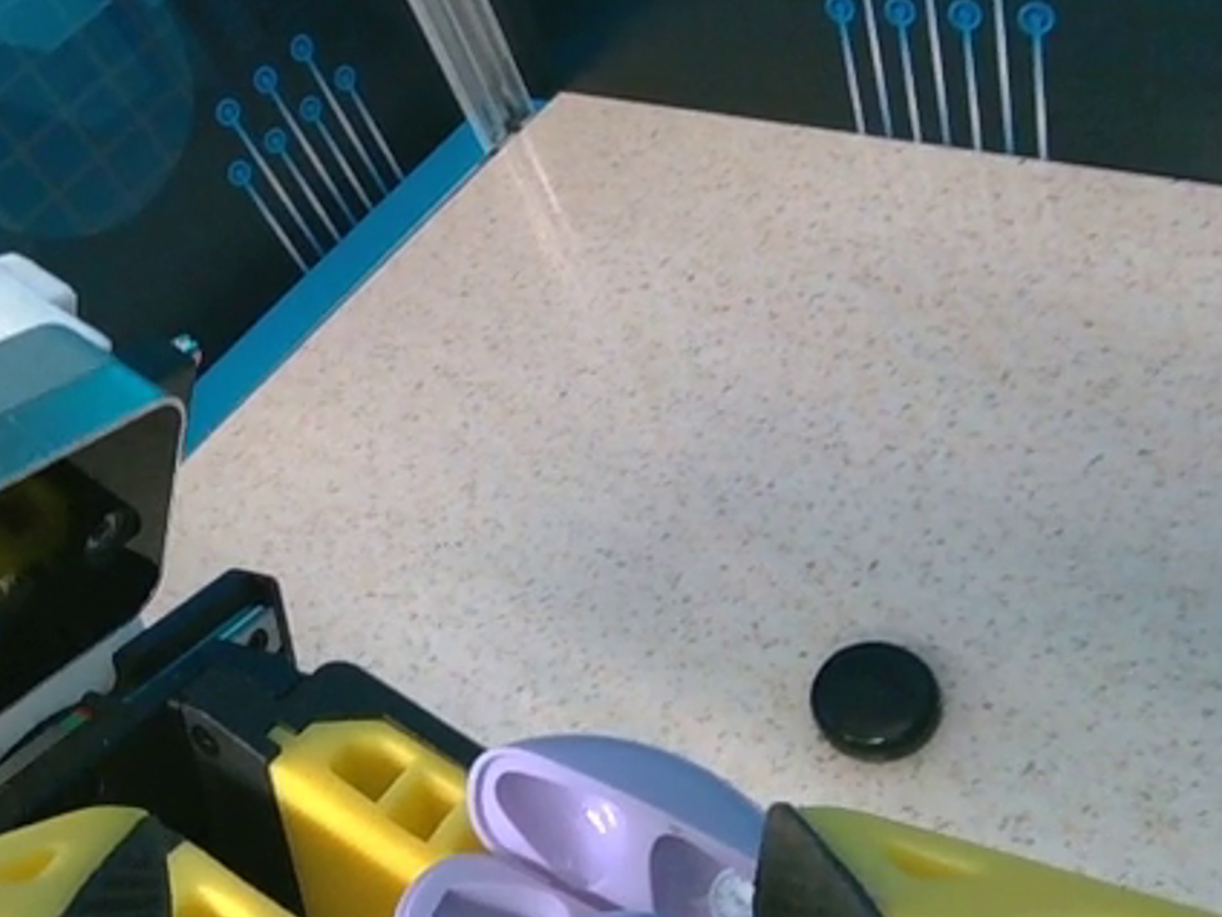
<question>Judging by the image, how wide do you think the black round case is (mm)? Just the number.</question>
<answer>48</answer>
